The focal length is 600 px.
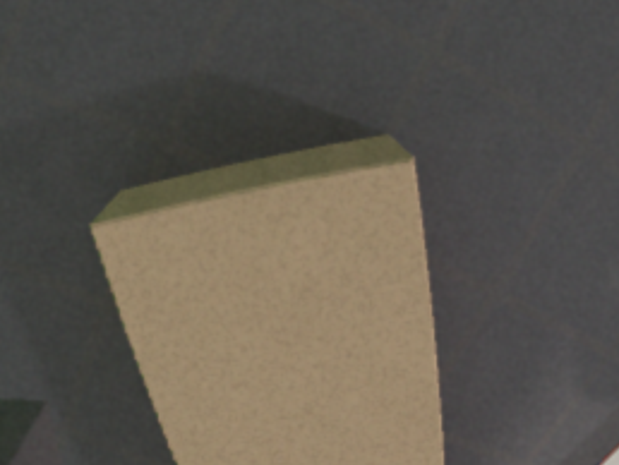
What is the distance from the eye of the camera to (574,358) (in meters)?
0.18

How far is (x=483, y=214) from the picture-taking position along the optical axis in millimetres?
166

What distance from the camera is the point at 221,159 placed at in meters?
0.16

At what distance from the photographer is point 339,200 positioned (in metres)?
0.13

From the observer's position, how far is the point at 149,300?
0.14 meters

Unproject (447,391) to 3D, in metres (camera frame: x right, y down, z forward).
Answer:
(0.045, 0.051, 0.185)

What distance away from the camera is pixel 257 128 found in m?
0.16

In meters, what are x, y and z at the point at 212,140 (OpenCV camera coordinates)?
(-0.025, -0.025, 0.156)

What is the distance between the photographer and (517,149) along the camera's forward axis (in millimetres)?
161

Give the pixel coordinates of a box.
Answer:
[291, 360]

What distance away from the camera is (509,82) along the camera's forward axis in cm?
15.5
